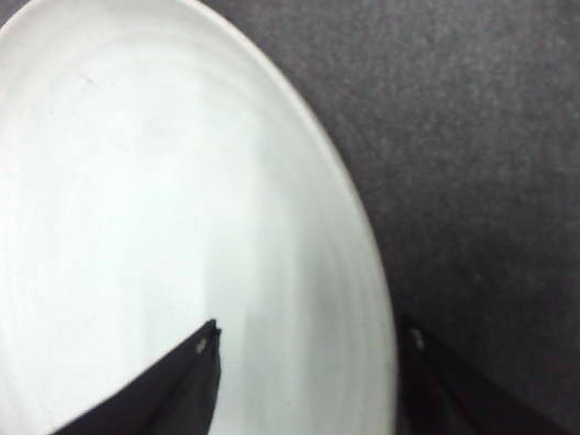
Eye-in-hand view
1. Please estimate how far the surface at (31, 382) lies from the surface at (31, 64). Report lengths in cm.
about 13.1cm
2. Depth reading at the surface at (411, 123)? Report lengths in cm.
about 11.6cm
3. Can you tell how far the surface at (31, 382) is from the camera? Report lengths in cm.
about 21.7cm
